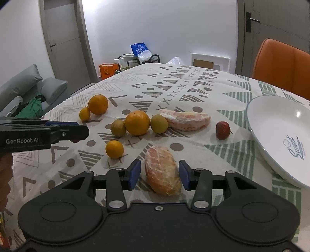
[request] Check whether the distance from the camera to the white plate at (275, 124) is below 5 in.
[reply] no
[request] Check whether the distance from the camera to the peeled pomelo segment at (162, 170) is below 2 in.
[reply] no
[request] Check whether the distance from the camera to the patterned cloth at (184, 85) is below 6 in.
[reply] no
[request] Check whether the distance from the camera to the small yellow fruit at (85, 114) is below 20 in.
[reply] yes
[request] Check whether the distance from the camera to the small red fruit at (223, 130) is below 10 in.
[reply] yes
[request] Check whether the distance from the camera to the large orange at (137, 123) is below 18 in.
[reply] yes
